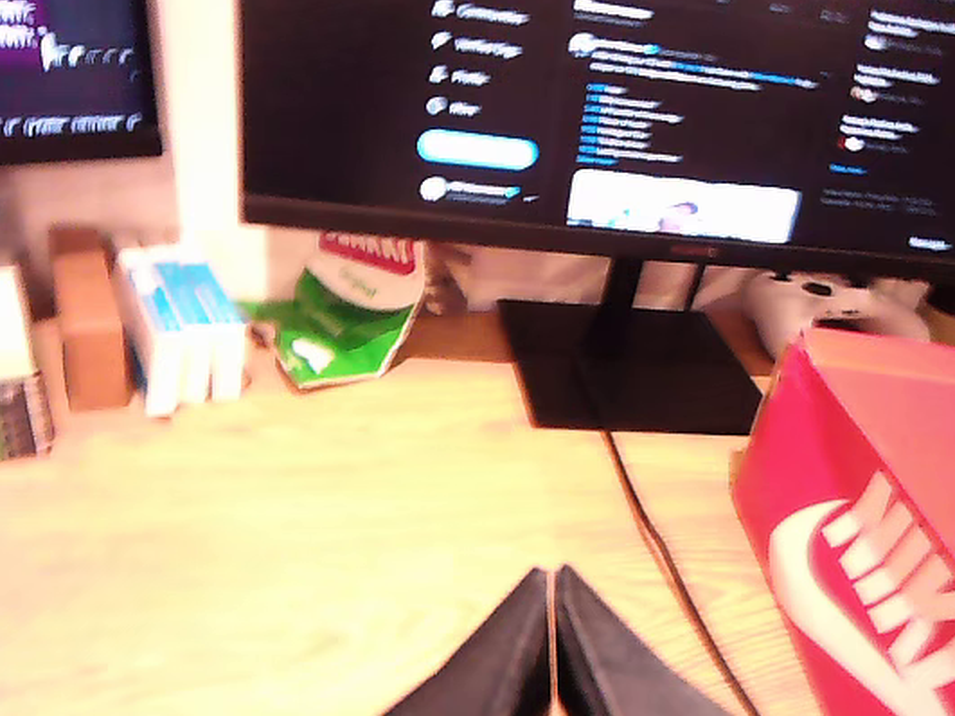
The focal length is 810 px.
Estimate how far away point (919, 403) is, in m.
0.405
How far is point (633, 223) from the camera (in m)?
0.504
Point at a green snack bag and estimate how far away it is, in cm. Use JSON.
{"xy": [340, 331], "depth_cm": 56.7}
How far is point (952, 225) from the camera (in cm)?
54.6
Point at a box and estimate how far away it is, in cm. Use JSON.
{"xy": [98, 371], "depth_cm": 46.3}
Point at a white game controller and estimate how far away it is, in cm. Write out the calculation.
Position in the image: (795, 303)
Edges: (750, 318), (896, 300)
Apparent size = √((896 − 750)² + (318 − 300)²) = 147 px
Real size ≈ 12.8 cm
Distance = focal length × real size ÷ apparent size = 810 × 12.8 ÷ 147 = 70.5 cm
